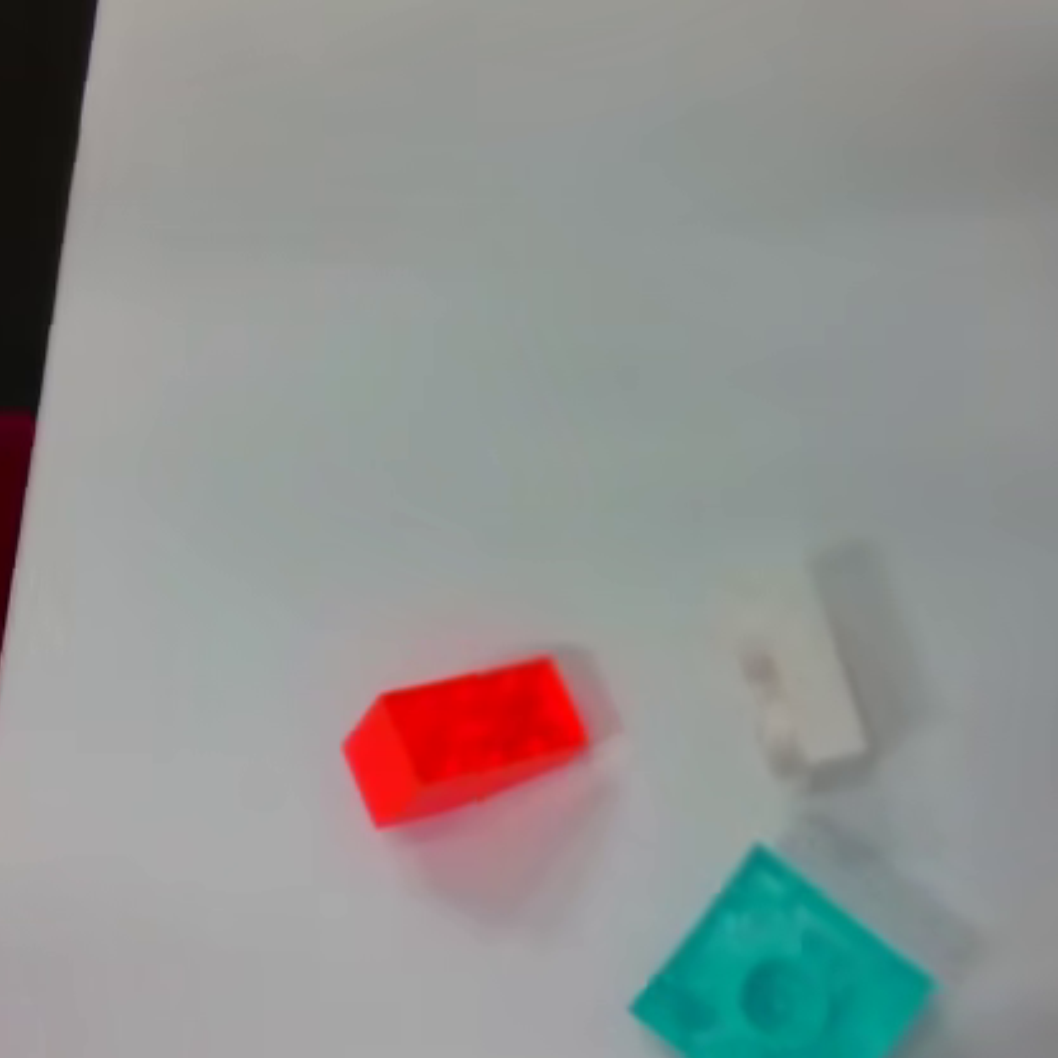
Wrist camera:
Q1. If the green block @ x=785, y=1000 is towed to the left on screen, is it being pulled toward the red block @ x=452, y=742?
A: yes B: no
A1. A

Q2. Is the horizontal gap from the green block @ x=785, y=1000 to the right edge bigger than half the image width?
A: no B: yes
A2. A

